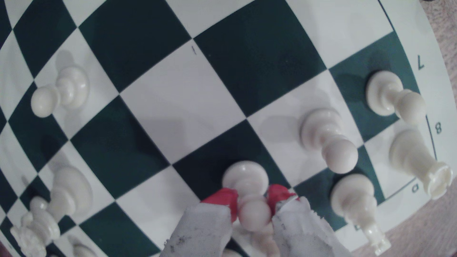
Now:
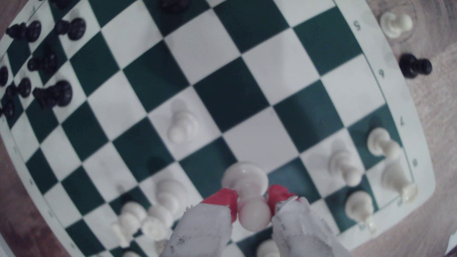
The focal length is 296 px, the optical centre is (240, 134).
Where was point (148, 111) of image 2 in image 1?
[34, 75]
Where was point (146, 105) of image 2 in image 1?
[31, 67]
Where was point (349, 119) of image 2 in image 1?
[334, 55]
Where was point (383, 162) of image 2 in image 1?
[392, 127]
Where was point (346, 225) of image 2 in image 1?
[335, 225]
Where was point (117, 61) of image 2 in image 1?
[9, 20]
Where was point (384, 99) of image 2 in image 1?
[391, 25]
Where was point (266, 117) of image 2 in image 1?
[186, 57]
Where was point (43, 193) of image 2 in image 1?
out of view
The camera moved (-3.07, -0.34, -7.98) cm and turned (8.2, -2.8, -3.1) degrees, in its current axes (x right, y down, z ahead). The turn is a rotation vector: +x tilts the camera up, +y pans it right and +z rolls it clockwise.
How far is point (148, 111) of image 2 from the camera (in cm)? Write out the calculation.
In image 1: (34, 75)
Lens distortion: too large to triangulate
Depth by eye: about 19.2 cm
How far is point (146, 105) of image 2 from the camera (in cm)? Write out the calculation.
In image 1: (31, 67)
Lens distortion: too large to triangulate
Depth by eye: about 19.1 cm
